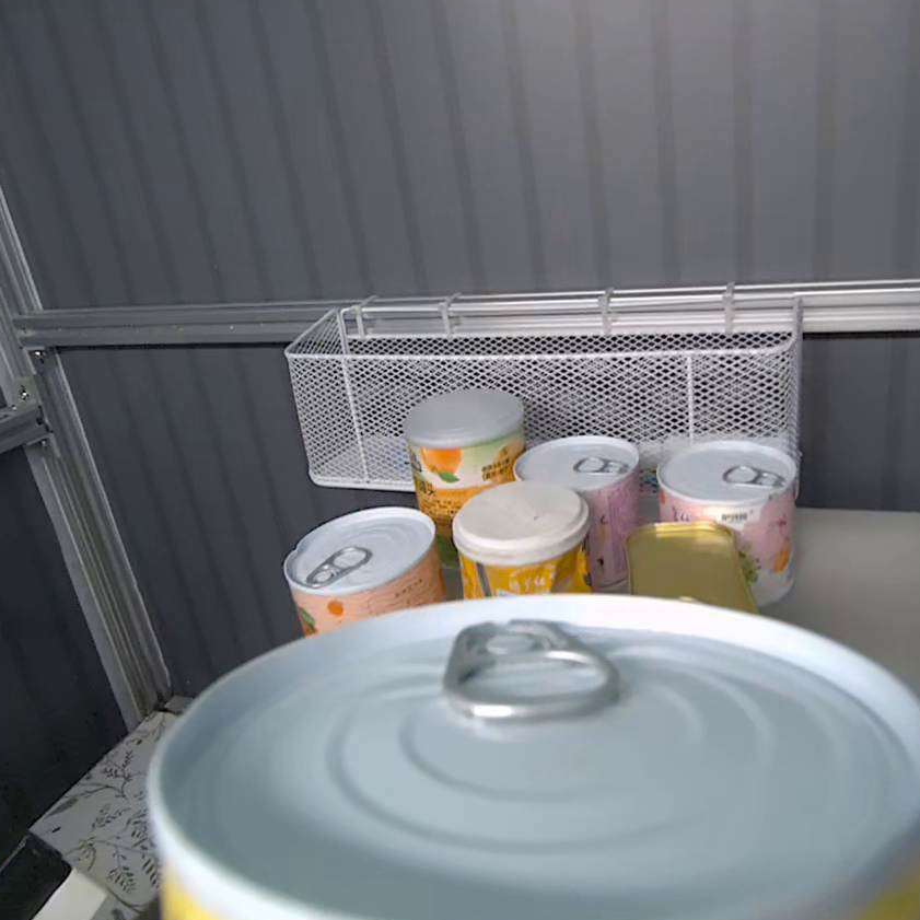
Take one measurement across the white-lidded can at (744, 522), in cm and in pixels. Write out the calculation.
Actual span: about 6.6 cm
Opposite edges: (662, 518), (792, 525)
Apparent span = sqrt((792 - 662)^2 + (525 - 518)^2) = 130 px
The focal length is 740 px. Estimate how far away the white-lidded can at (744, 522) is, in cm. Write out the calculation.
Depth = focal length * actual span / apparent span = 740 * 6.6 / 130 = 37.6 cm
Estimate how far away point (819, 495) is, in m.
0.62
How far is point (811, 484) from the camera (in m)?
0.62
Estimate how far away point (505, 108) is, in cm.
57.6
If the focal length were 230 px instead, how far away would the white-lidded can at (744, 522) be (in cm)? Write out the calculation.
Depth = focal length * actual span / apparent span = 230 * 6.6 / 130 = 11.7 cm
